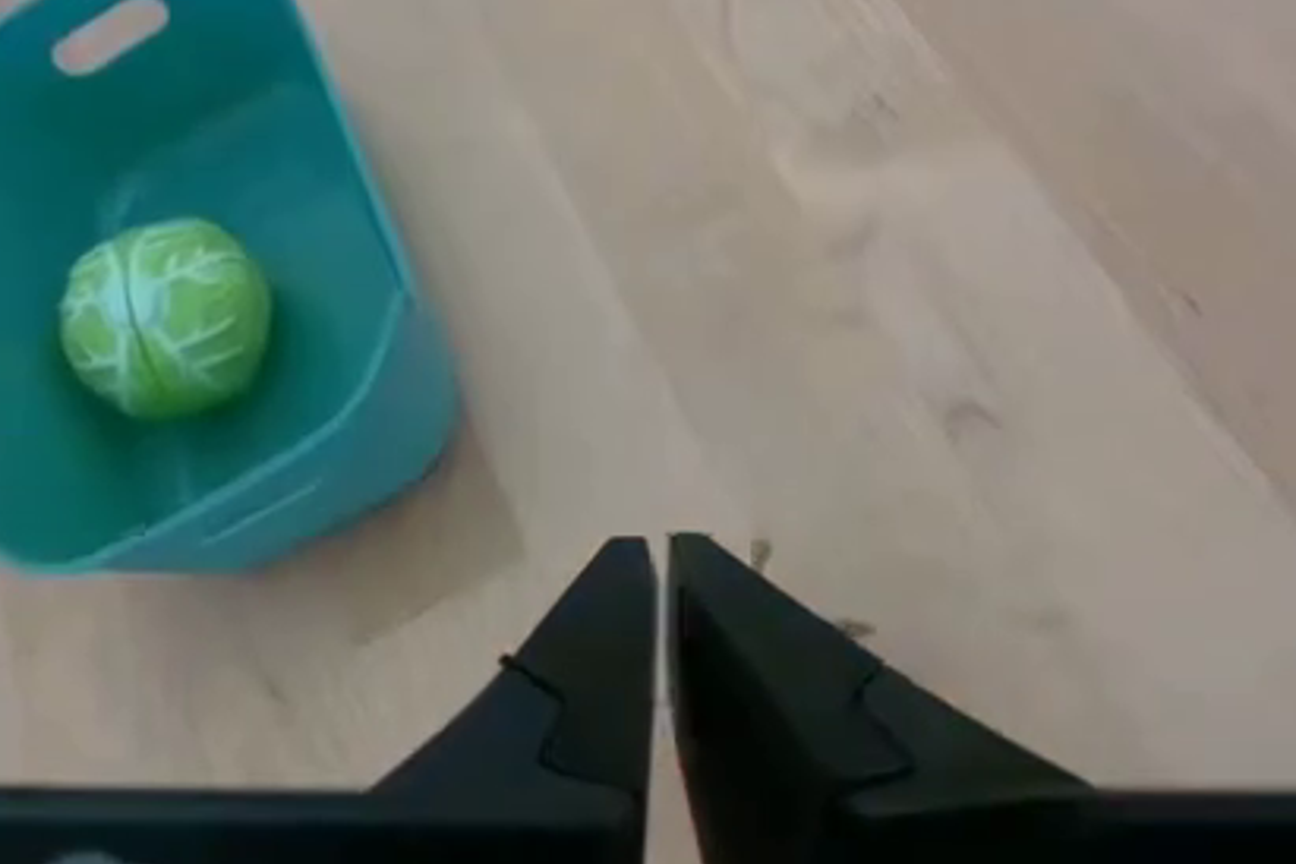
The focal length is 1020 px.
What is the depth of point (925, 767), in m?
0.06
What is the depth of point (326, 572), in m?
0.24
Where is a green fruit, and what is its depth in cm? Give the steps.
Pixel: (165, 288)
Edges: (60, 338), (269, 303)
Apparent span = √((269 - 60)² + (338 - 303)²) = 212 px
Real span ≈ 4.8 cm
Depth = focal length · real span / apparent span = 1020 · 4.8 / 212 = 23.1 cm
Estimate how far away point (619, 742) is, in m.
0.06
